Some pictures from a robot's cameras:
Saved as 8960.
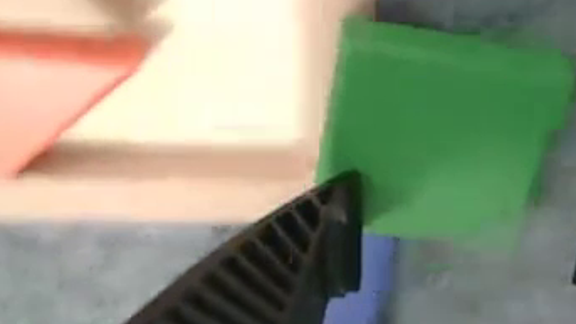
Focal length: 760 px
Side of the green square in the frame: right.
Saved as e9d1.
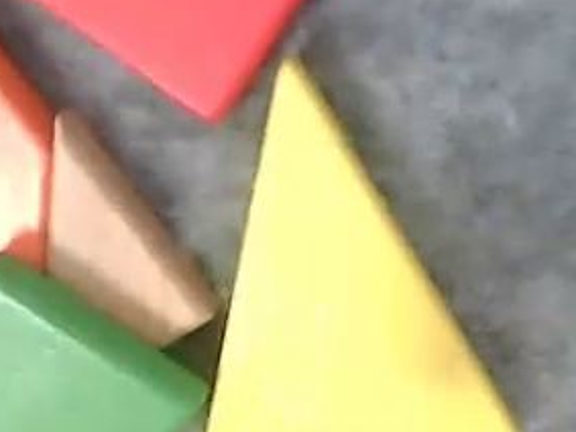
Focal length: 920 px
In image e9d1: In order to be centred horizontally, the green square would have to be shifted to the right.
